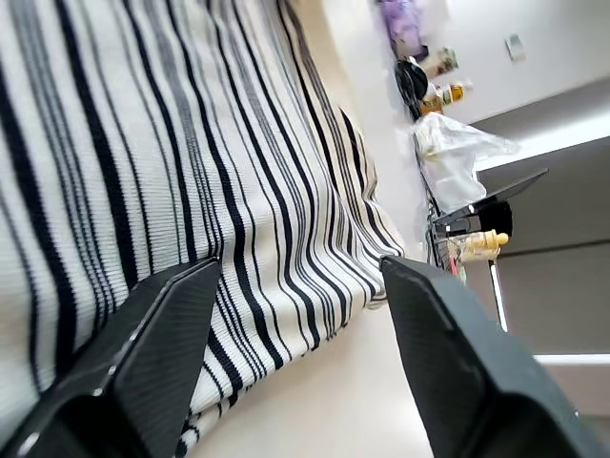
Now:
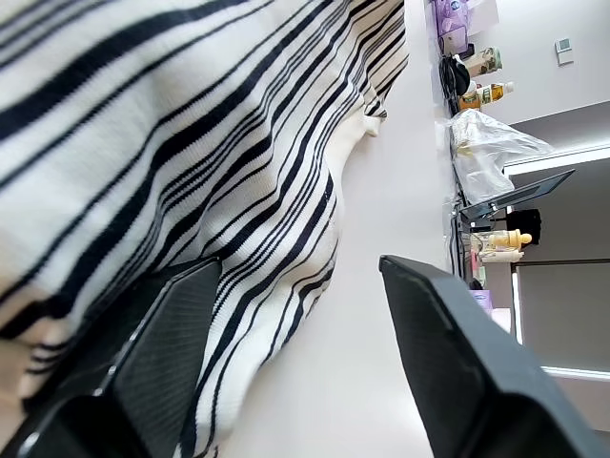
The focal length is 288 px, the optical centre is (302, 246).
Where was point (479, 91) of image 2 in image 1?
[439, 93]
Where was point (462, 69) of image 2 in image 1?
[419, 72]
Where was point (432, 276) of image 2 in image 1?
on the gripper
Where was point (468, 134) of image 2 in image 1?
[433, 139]
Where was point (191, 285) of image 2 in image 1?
on the gripper
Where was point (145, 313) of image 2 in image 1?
on the gripper
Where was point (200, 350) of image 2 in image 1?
on the gripper
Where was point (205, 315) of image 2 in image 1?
on the gripper
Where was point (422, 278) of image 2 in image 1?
on the gripper
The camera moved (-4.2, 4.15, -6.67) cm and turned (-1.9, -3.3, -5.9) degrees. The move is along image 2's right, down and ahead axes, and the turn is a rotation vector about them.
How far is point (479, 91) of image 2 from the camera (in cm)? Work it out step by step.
Same point in image 1: (439, 93)
Lens distortion: small
With the camera's turn undone = (439, 93) rotated by (1.9, 3.3, 5.9) degrees = (479, 92)
Parallax in y = 92 − 91 = 1 px, too small to triangulate
Depth by eye ≈ 88.8 cm
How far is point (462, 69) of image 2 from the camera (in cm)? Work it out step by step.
Same point in image 1: (419, 72)
Lens distortion: small
With the camera's turn undone = (419, 72) rotated by (1.9, 3.3, 5.9) degrees = (460, 68)
Parallax in x = 460 − 462 = -2 px, too small to triangulate
Depth by eye ≈ 80.9 cm
